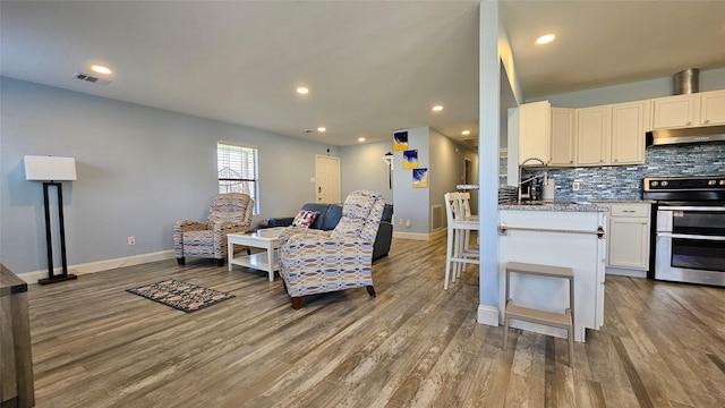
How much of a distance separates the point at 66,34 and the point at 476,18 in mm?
3348

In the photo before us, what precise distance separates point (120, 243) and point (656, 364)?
18.8 ft

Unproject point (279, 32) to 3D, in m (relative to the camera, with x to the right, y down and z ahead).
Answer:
(-0.69, -1.43, 2.41)

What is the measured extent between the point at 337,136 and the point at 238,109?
8.41ft

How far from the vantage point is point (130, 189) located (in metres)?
4.23

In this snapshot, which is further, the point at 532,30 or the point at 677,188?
the point at 677,188

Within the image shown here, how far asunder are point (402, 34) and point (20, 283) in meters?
2.81

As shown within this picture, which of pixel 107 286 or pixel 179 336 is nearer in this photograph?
pixel 179 336

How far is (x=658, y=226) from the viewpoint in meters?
3.19

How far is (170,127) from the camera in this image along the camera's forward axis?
4.64m

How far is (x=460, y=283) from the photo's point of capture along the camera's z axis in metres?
3.23

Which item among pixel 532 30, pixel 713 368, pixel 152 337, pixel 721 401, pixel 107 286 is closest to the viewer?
pixel 721 401

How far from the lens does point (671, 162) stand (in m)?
3.54

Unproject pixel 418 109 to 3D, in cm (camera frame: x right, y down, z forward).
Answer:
(90, -153, 468)

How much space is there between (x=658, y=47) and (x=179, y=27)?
435 cm

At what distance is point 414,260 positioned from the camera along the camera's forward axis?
4.40 m

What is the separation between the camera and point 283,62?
2.97 meters

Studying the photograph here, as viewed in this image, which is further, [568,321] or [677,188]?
[677,188]

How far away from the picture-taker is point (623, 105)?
3533mm

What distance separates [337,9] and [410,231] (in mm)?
4833

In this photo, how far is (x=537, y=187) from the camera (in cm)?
403

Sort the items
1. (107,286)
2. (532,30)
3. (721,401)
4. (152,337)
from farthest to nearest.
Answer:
(107,286) > (532,30) > (152,337) > (721,401)

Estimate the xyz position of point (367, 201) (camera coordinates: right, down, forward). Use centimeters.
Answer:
(5, -3, 286)
